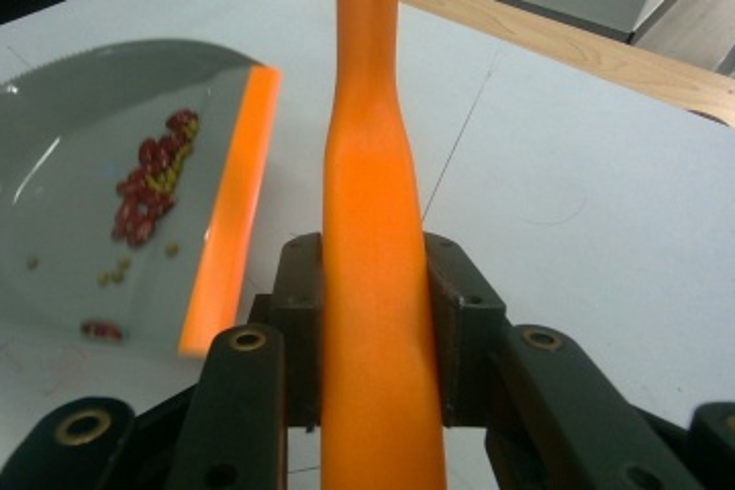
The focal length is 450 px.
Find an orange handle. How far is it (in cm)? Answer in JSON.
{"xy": [380, 395], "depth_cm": 7.8}
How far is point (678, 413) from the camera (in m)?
0.188
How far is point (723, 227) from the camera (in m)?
0.244
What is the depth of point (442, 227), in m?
0.254
